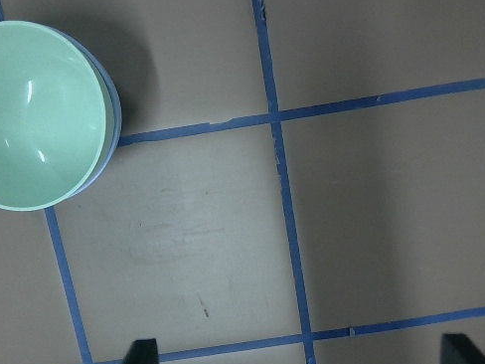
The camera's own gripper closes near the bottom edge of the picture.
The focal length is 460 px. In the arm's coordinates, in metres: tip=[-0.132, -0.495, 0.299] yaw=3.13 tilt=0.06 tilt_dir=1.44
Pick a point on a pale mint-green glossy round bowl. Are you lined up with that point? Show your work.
Pale mint-green glossy round bowl: pixel (26, 109)
Where the gripper would land: (276, 187)
Offset right in the image ≈ -0.237 m
Offset up in the image ≈ 0.082 m
Image right, in the arm's axes = (cos(yaw), sin(yaw)) = (cos(3.13), sin(3.13)) = (-1.000, 0.012)
Image up, in the arm's axes = (-sin(yaw), cos(yaw)) = (-0.012, -1.000)
Move = offset right × image right + offset up × image up = -0.237 × (-1.000, 0.012) + 0.082 × (-0.012, -1.000) = (0.236, -0.085) m
New position = tip + move = (-0.132, -0.495) + (0.236, -0.085) = (0.104, -0.580) m
Distance to move = √(0.236² + (-0.085)²) = 0.251 m
Lined up (within 0.02 m)? 0.251 ≥ 0.02, so no
